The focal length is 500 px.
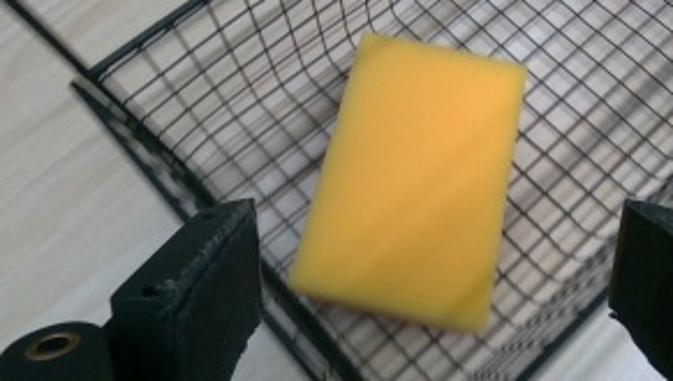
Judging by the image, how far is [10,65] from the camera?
0.847ft

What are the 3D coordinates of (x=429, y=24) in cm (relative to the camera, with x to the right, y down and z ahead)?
(4.5, -8.1, 24.1)

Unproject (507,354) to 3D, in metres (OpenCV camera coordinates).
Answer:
(0.067, 0.065, 0.190)

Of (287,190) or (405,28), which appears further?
(405,28)

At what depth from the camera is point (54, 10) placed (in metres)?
0.267

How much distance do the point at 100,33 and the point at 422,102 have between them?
0.557 ft

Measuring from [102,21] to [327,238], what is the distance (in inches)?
6.84

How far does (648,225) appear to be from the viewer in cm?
8.0

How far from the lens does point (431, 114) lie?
0.608 ft

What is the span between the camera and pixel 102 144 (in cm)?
23.9

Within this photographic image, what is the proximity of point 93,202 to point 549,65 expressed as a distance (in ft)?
0.702

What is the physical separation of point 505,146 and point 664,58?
112 millimetres

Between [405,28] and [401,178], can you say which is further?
[405,28]

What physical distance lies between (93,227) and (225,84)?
85 mm

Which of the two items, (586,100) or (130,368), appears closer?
(130,368)

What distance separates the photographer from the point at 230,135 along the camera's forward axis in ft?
0.765

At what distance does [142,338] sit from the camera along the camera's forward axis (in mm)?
67

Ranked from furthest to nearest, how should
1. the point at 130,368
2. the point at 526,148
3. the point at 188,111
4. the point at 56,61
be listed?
the point at 56,61
the point at 188,111
the point at 526,148
the point at 130,368

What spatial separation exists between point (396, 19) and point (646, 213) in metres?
0.185

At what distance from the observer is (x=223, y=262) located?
7.9 centimetres

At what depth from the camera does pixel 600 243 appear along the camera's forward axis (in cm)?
19.9

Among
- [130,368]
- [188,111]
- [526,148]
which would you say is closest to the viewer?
[130,368]

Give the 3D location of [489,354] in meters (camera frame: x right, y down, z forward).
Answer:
(0.060, 0.065, 0.191)
